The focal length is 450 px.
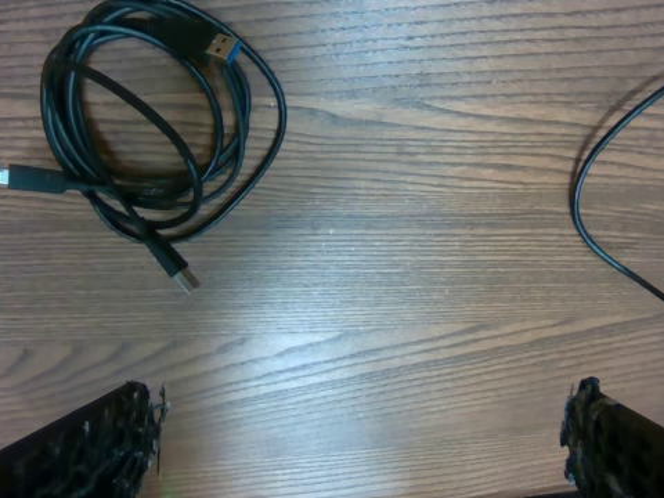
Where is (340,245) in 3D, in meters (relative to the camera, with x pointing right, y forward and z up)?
(0.007, 0.304, 0.002)

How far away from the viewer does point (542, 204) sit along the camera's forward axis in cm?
30.4

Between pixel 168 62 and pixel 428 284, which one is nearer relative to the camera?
pixel 168 62

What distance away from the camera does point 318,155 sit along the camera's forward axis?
0.916ft

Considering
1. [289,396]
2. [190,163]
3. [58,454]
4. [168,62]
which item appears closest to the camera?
[58,454]

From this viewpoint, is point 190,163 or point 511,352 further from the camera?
point 511,352

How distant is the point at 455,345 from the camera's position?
1.134 ft

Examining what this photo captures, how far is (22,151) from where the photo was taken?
0.870ft

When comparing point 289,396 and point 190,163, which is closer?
point 190,163

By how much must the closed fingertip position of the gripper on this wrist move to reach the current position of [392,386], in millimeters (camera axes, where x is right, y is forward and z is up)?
(42, 262, -76)

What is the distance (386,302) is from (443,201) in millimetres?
83

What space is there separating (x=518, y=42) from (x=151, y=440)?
0.903ft

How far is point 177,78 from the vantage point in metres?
0.256

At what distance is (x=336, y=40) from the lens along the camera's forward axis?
25.4 centimetres

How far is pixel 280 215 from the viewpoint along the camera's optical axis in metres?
0.292

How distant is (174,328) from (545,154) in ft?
0.914

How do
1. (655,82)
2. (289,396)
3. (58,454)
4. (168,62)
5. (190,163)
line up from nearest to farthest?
(58,454) → (190,163) → (168,62) → (655,82) → (289,396)

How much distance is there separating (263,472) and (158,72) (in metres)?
0.314

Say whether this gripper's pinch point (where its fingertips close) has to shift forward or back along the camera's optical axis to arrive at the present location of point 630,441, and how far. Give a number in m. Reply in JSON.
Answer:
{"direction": "back", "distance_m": 0.023}

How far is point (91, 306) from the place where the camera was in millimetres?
307

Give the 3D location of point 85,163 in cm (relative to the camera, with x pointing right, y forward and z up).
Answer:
(-13.3, 25.2, 4.6)

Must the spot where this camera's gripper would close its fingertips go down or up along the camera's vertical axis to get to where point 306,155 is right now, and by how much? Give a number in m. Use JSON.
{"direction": "up", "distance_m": 0.091}

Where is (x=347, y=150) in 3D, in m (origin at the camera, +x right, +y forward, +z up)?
(0.010, 0.279, 0.061)

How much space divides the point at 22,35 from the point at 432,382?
344 mm

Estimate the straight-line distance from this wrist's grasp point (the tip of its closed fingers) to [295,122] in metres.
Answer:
0.208

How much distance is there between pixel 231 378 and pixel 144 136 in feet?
0.590

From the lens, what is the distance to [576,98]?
0.276 m
